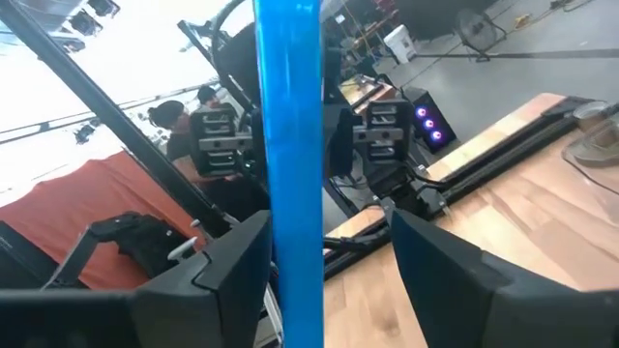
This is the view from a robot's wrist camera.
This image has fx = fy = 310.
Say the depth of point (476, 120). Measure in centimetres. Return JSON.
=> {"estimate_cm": 274.6}
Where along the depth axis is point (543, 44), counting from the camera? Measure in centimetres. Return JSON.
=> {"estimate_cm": 302.0}
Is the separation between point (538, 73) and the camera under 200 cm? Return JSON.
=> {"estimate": false}
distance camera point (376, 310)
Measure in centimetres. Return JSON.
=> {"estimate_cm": 55.6}
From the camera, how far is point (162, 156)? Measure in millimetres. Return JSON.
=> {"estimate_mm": 645}
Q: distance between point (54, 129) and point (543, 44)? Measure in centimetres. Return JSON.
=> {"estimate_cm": 493.4}
